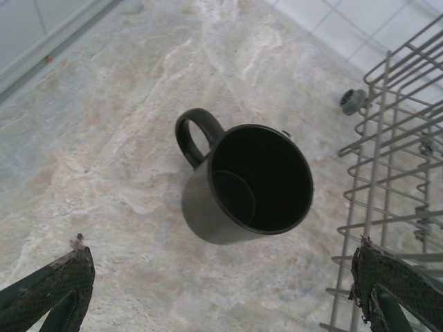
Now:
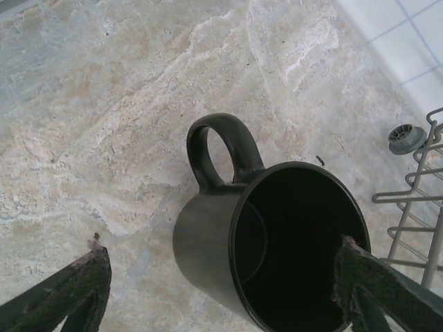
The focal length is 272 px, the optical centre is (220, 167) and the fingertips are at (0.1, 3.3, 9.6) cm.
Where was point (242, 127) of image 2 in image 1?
[208, 114]
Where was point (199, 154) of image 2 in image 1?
[186, 143]
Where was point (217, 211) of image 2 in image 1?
[200, 176]
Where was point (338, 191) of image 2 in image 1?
[279, 139]
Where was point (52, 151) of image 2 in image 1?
[84, 164]
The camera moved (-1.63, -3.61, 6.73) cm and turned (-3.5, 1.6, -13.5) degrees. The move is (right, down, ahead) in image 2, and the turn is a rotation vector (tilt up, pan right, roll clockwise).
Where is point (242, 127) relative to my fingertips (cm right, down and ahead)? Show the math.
Same point in image 1: (208, 114)
Lens distortion: small
Corrected for the turn = (208, 114) rotated by (3.5, -1.6, 13.5) degrees = (215, 94)
Disparity in y = 94 − 127 = -33 px
Pixels from centre = 94 − 167 = -73 px
Depth = (focal length × move down − pixels from centre × move ahead) ÷ disparity = (272 × (-3.61) − (-73) × 6.73) ÷ (-33) = (-981.92 − (-491.29)) ÷ (-33) = -490.63 ÷ (-33) = 14.9 cm
Right of the camera = (x − centre x) × depth ÷ focal length = (242 − 220) × 14.9 ÷ 272 = 1.2 cm
Down from the camera = (y − centre y) × depth ÷ focal length = (127 − 167) × 14.9 ÷ 272 = -2.2 cm
From the fingertips = (right, down, depth) − fingertips = (1.2, -2.2, 14.9) − (0.1, 3.3, 9.6) = (1.1, -5.5, 5.3) cm
Between the fingers? no
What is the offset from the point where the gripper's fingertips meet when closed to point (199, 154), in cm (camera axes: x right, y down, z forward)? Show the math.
Same point in image 1: (186, 143)
Lens distortion: small
Corrected for the turn = (186, 143) rotated by (3.5, -1.6, 13.5) degrees = (187, 118)
Disparity in y = 118 − 154 = -36 px
Pixels from centre = 118 − 167 = -49 px
Depth = (focal length × move down − pixels from centre × move ahead) ÷ disparity = (272 × (-3.61) − (-49) × 6.73) ÷ (-36) = (-981.92 − (-329.77)) ÷ (-36) = -652.15 ÷ (-36) = 18.1 cm
Right of the camera = (x − centre x) × depth ÷ focal length = (199 − 220) × 18.1 ÷ 272 = -1.4 cm
Down from the camera = (y − centre y) × depth ÷ focal length = (154 − 167) × 18.1 ÷ 272 = -0.9 cm
From the fingertips = (right, down, depth) − fingertips = (-1.4, -0.9, 18.1) − (0.1, 3.3, 9.6) = (-1.5, -4.2, 8.5) cm
Between the fingers? no
